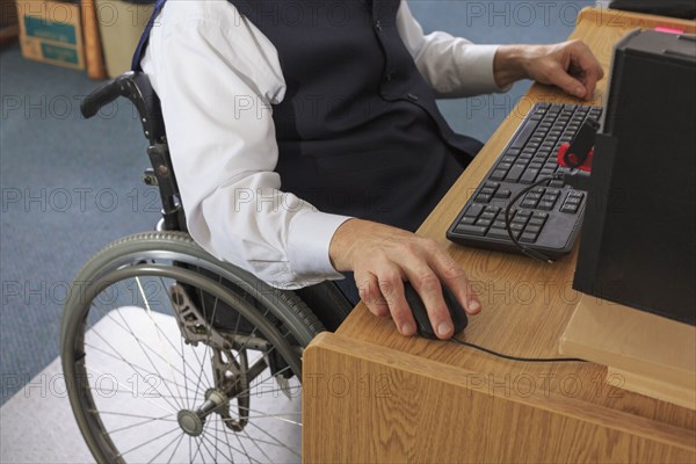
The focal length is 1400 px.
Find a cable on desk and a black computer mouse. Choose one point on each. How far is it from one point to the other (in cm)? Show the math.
Cable on desk: at (515, 357), depth ≈ 159.4 cm
Black computer mouse: at (423, 312), depth ≈ 163.3 cm
Gap across the image ≈ 11.3 cm
Depth gap = 163.3 - 159.4 = 3.9 cm
Total distance = sqrt(gap across the image^2 + depth gap^2) = sqrt(11.3^2 + 3.9^2) = 12.0 cm
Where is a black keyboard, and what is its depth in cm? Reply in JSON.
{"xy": [541, 202], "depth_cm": 184.9}
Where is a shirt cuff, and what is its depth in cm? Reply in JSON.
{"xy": [313, 246], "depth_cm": 181.2}
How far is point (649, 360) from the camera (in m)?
1.49
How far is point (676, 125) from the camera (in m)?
1.39
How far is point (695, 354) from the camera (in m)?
1.49
